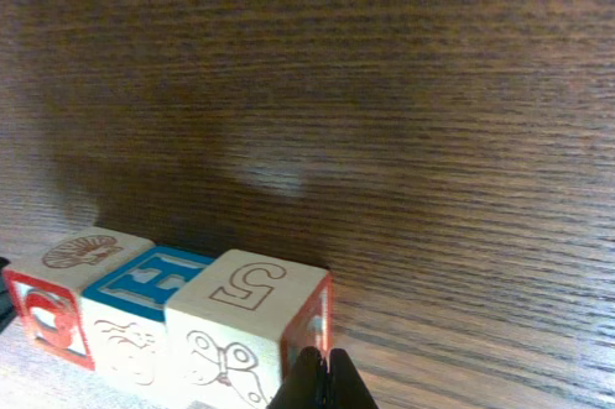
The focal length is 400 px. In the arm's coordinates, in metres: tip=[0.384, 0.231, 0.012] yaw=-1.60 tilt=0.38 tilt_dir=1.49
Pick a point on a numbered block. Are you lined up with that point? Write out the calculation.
Numbered block: at (246, 324)
Spot straight below the gripper: (348, 319)
Offset right in the picture ≈ -0.014 m
Offset up in the picture ≈ 0.015 m
Picture right, in the arm's axes = (cos(yaw), sin(yaw)) = (cos(-1.60), sin(-1.60)) = (-0.029, -1.000)
Picture up, in the arm's axes = (-sin(yaw), cos(yaw)) = (1.000, -0.029)
Move = offset right × picture right + offset up × picture up = -0.014 × (-0.029, -1.000) + 0.015 × (1.000, -0.029) = (0.015, 0.014) m
Goal = tip + move = (0.384, 0.231) + (0.015, 0.014) = (0.399, 0.245) m
Distance to move = √(0.015² + 0.014²) = 0.021 m
Lined up (within 0.02 m)? 0.021 ≥ 0.02, so no
